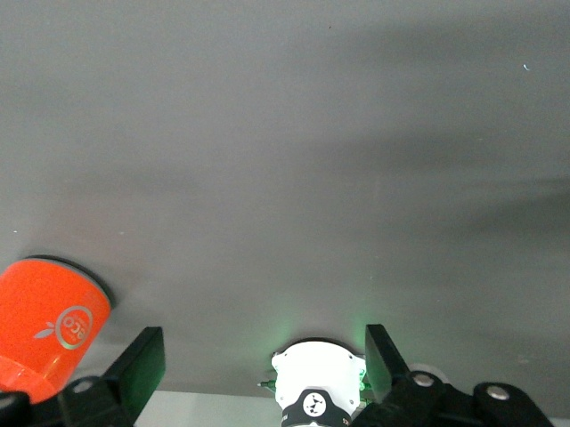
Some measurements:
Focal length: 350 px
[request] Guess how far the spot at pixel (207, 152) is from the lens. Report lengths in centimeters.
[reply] Roughly 42.5 centimeters from the viewpoint.
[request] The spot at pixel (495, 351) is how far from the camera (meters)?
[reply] It's roughly 0.604 meters from the lens.
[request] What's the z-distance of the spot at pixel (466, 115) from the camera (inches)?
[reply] Maybe 14.3 inches.
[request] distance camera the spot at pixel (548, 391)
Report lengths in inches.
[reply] It's roughly 26.0 inches from the lens.
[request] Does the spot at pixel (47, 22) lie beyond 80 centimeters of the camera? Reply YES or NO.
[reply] NO.
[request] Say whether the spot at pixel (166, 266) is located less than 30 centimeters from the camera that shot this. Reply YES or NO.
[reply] NO.
